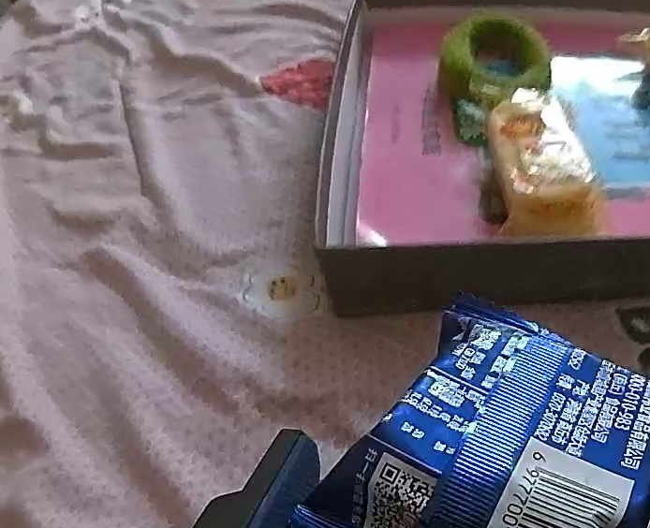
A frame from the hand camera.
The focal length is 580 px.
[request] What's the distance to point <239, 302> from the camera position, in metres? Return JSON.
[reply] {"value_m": 0.234}
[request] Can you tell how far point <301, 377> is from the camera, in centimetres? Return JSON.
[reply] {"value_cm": 20.6}
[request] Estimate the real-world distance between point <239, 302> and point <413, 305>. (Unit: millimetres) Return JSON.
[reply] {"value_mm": 71}
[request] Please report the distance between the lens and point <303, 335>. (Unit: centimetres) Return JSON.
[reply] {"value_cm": 22.0}
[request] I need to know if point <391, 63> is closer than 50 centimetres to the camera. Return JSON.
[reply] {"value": true}
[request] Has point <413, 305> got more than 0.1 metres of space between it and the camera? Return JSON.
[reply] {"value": true}
